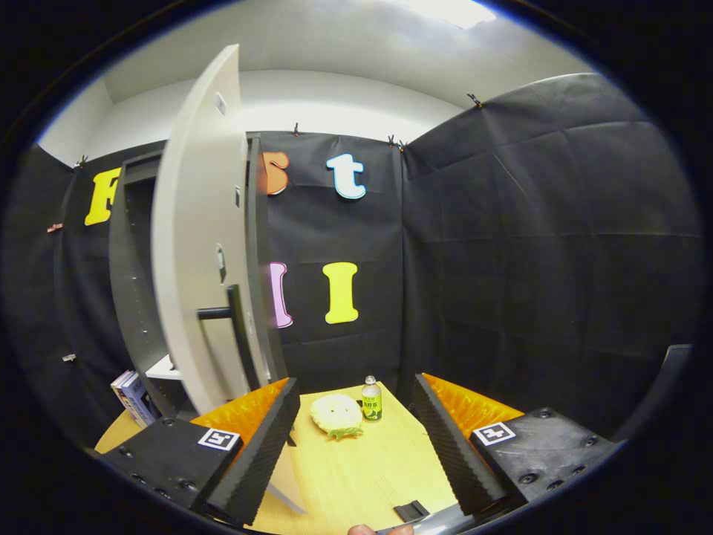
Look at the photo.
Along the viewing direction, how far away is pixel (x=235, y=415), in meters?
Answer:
0.085
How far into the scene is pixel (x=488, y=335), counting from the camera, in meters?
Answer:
0.752
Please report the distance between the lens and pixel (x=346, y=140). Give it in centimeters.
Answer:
106.6
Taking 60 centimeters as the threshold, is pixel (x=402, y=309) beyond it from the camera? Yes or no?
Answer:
yes
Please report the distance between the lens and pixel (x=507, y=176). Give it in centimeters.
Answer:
64.0
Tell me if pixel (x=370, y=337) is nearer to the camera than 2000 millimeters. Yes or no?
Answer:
yes
